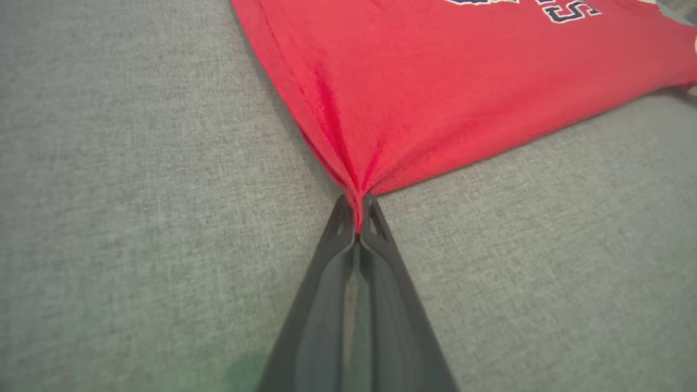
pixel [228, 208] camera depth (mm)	90
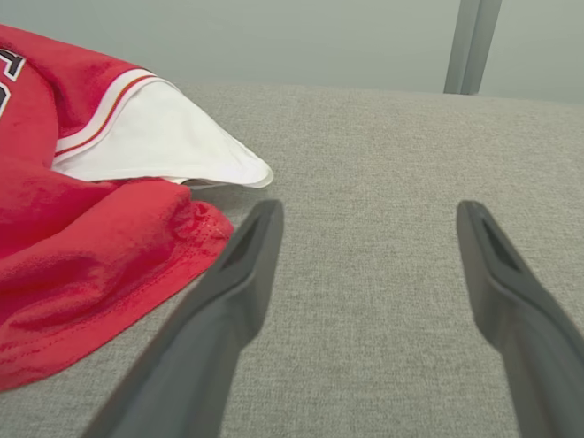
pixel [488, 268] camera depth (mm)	79
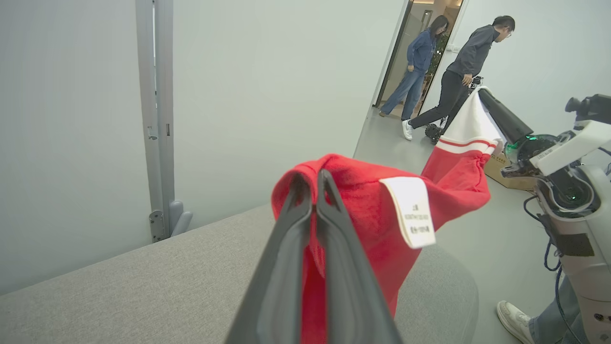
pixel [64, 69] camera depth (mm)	425
